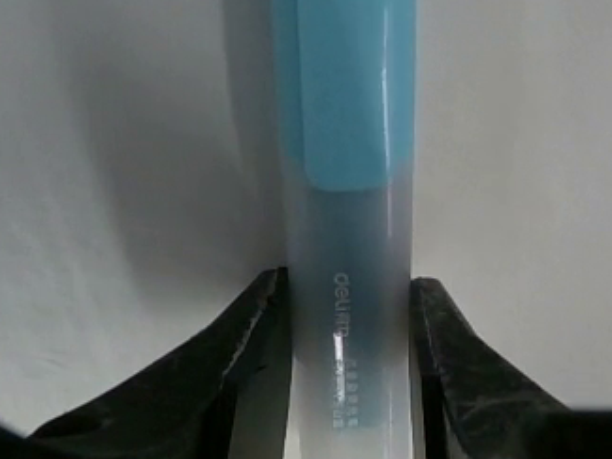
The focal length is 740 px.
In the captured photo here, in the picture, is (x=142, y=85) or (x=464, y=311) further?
(x=464, y=311)

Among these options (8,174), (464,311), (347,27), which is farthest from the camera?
(464,311)

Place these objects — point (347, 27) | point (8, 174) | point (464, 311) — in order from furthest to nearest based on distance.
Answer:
point (464, 311), point (8, 174), point (347, 27)

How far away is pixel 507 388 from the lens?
86 mm

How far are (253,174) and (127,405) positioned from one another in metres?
0.066

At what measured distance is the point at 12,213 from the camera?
0.137 meters

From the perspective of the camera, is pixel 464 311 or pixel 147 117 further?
pixel 464 311

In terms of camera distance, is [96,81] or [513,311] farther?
[513,311]

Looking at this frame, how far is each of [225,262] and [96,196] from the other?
28 mm

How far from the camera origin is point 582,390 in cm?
19.2

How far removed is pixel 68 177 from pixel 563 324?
0.119m

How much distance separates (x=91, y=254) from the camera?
0.473ft

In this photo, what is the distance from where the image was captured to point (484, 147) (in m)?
0.150

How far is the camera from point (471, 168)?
0.152m

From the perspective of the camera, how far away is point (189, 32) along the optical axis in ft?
0.420

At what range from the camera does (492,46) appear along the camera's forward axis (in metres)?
0.140

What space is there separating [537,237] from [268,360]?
3.09 inches

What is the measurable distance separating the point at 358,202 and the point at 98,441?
6.7 cm

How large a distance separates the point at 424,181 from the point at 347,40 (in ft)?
0.152

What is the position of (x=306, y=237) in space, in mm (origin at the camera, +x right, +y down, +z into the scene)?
(0, 1, 132)

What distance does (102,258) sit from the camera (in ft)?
0.476

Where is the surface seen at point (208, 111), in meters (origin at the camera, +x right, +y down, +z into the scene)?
(-0.017, -0.021, 0.135)

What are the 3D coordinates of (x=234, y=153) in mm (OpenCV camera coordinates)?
(-13, -14, 140)
